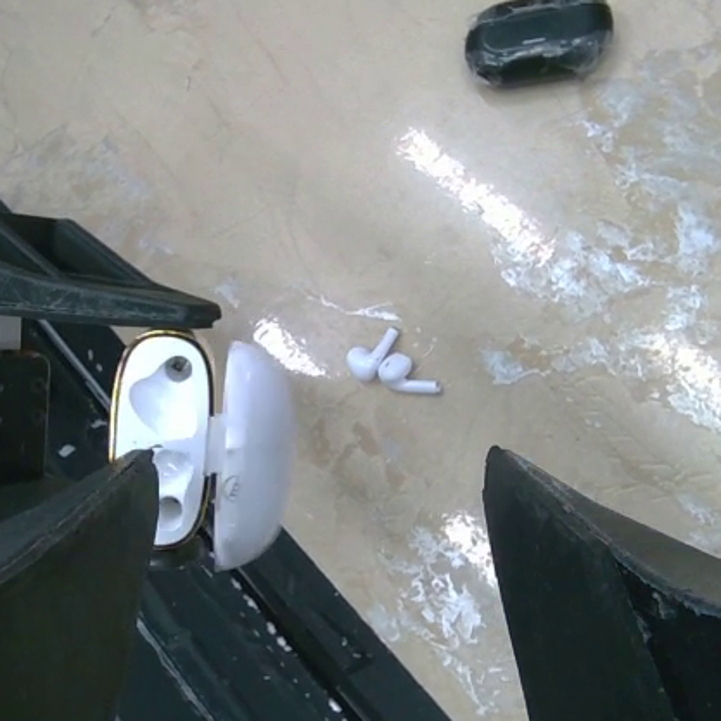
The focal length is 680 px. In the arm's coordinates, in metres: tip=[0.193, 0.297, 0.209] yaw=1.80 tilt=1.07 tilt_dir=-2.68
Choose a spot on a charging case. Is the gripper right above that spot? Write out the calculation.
Charging case: at (225, 453)
Where the gripper would land: (482, 474)
Error right in the image ≈ -0.023 m
Error up in the image ≈ 0.002 m
Image right, in the arm's axes = (cos(yaw), sin(yaw)) = (cos(1.80), sin(1.80)) = (-0.227, 0.974)
Image up, in the arm's axes = (-sin(yaw), cos(yaw)) = (-0.974, -0.227)
Move = error right × image right + error up × image up = -0.023 × (-0.227, 0.974) + 0.002 × (-0.974, -0.227) = (0.003, -0.023) m
Target = tip + move = (0.193, 0.297) + (0.003, -0.023) = (0.196, 0.274) m
Distance to move = √(0.003² + (-0.023)²) = 0.023 m
Lined up (within 0.02 m)? 0.023 ≥ 0.02, so no
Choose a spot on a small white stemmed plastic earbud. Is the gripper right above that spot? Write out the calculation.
Small white stemmed plastic earbud: at (363, 362)
Where the gripper would land: (482, 474)
Error right in the image ≈ -0.055 m
Error up in the image ≈ 0.056 m
Image right, in the arm's axes = (cos(yaw), sin(yaw)) = (cos(1.80), sin(1.80)) = (-0.227, 0.974)
Image up, in the arm's axes = (-sin(yaw), cos(yaw)) = (-0.974, -0.227)
Move = error right × image right + error up × image up = -0.055 × (-0.227, 0.974) + 0.056 × (-0.974, -0.227) = (-0.042, -0.066) m
Target = tip + move = (0.193, 0.297) + (-0.042, -0.066) = (0.151, 0.231) m
Distance to move = √((-0.042)² + (-0.066)²) = 0.078 m
Lined up (within 0.02 m)? 0.078 ≥ 0.02, so no
